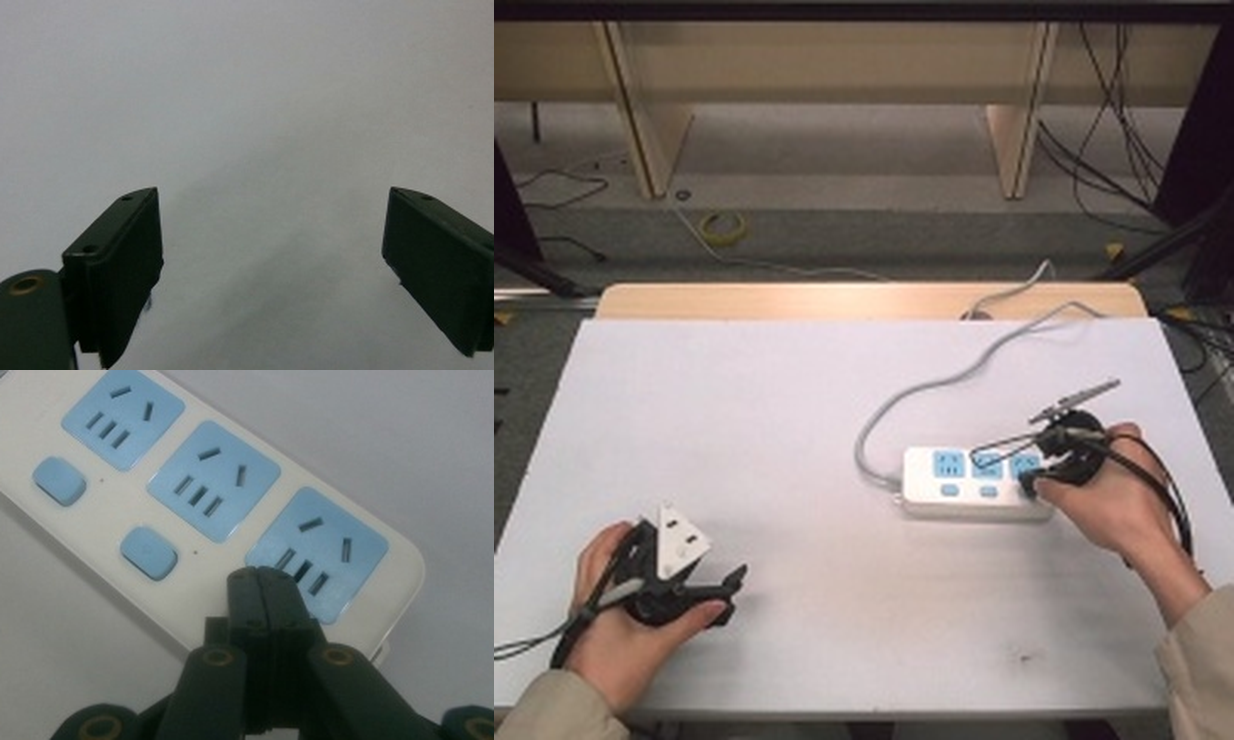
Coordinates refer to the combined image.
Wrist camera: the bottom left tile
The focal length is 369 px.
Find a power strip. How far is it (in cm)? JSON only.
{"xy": [196, 514], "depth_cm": 12.0}
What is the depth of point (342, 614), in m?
0.110
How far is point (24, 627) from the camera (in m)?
0.145
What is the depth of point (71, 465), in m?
0.127
